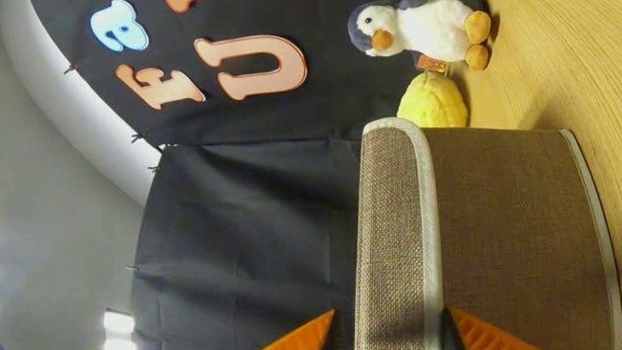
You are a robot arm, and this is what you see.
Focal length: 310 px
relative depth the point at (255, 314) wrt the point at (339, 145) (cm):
-21.1
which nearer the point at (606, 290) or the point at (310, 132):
point at (606, 290)
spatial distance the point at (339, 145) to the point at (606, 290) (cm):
109.7
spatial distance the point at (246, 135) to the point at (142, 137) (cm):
60.3
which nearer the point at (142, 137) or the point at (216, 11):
point at (216, 11)
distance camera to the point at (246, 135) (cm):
128.2
